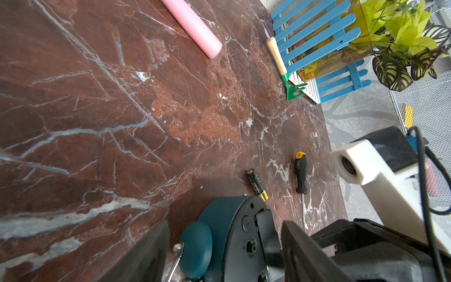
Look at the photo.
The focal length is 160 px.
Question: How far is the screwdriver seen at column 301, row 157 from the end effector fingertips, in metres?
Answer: Estimated at 0.309m.

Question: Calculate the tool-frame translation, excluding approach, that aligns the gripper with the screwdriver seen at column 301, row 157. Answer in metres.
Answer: Shift 0.171m to the right and 0.102m down.

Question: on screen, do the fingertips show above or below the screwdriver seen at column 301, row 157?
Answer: In the picture, the fingertips are below the screwdriver seen at column 301, row 157.

